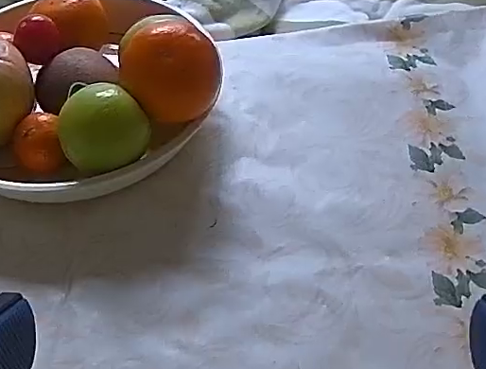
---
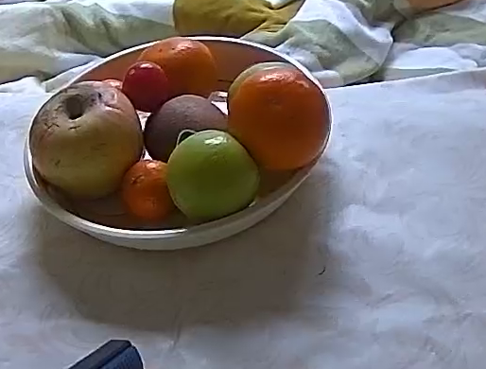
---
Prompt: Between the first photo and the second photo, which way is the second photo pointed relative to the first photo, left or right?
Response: left

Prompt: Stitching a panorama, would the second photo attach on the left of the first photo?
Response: yes

